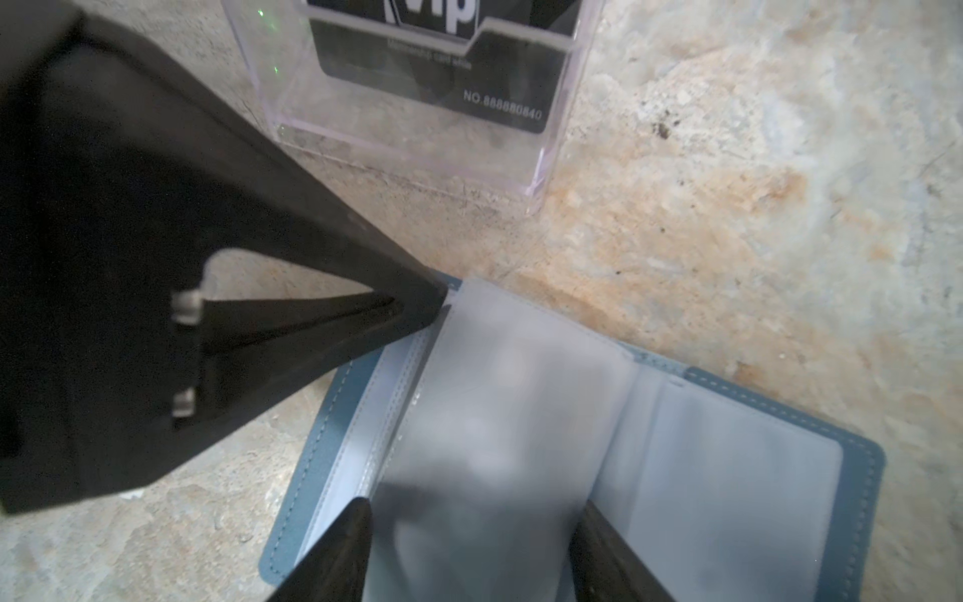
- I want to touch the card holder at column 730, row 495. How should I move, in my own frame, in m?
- Right by 0.075 m / up by 0.006 m / forward by 0.002 m
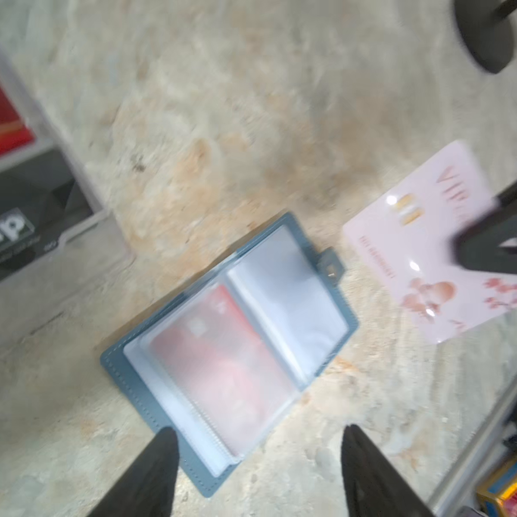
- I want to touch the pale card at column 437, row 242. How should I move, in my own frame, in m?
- Right by 0.081 m / up by 0.042 m / forward by 0.058 m
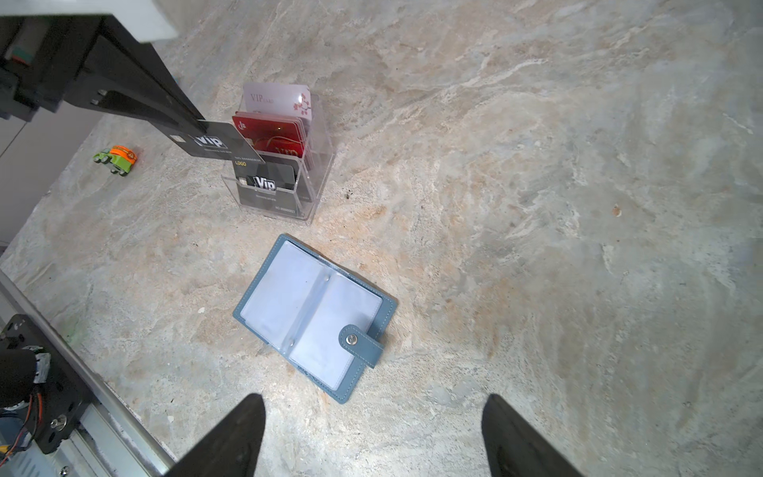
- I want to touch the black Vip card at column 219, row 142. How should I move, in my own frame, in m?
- Left by 0.129 m / up by 0.066 m / forward by 0.195 m
